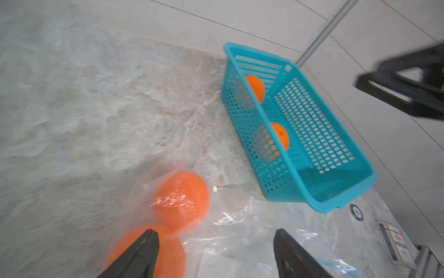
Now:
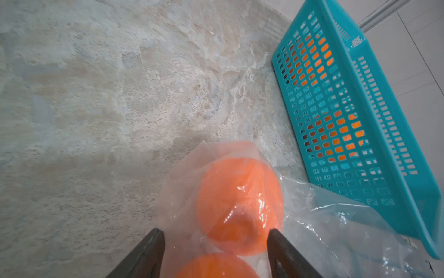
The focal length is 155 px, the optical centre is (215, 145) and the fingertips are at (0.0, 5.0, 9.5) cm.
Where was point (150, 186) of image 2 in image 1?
[122, 190]
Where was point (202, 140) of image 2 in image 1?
[160, 160]
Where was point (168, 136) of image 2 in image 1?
[135, 160]
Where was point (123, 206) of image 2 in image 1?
[105, 202]
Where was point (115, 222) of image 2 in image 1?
[101, 211]
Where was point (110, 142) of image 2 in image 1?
[98, 168]
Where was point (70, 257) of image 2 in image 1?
[75, 229]
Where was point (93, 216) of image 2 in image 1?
[88, 208]
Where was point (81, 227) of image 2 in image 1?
[81, 214]
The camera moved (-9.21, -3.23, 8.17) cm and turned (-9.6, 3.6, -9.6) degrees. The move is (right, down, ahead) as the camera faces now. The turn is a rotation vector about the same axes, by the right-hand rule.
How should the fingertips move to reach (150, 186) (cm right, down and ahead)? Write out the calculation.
Match in image 1: (122, 190)
Lens distortion: small
Corrected for the turn = (122, 190) rotated by (9.6, -3.6, 9.6) degrees = (107, 147)
Shift in x = 107 - 150 = -43 px
Pixels from centre = 107 - 215 = -108 px
Depth = (focal length * move right - pixels from centre * move ahead) / shift = (155 * (-9.21) - (-108) * 8.17) / (-43) = (-1427.55 - (-882.36)) / (-43) = -545.19 / (-43) = 12.7 cm
Right of the camera ~ -5.3 cm
Down from the camera ~ 3.1 cm
From the fingertips = (right, down, depth) - fingertips = (-5.3, 3.1, 12.7) - (0.0, 5.0, 9.5) = (-5.3, -1.9, 3.2) cm
Between the fingers? no
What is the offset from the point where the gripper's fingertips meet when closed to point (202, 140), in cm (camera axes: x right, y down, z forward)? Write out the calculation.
Match in image 1: (160, 160)
Lens distortion: small
Corrected for the turn = (160, 160) rotated by (9.6, -3.6, 9.6) degrees = (149, 124)
Shift in x = 149 - 202 = -53 px
Pixels from centre = 149 - 215 = -66 px
Depth = (focal length * move right - pixels from centre * move ahead) / shift = (155 * (-9.21) - (-66) * 8.17) / (-53) = (-1427.55 - (-539.22)) / (-53) = -888.33 / (-53) = 16.8 cm
Right of the camera = (x - centre x) * depth / focal length = (202 - 215) * 16.8 / 155 = -1.4 cm
Down from the camera = (y - centre y) * depth / focal length = (140 - 145) * 16.8 / 155 = -0.5 cm
From the fingertips = (right, down, depth) - fingertips = (-1.4, -0.5, 16.8) - (0.0, 5.0, 9.5) = (-1.4, -5.5, 7.3) cm
Between the fingers? no
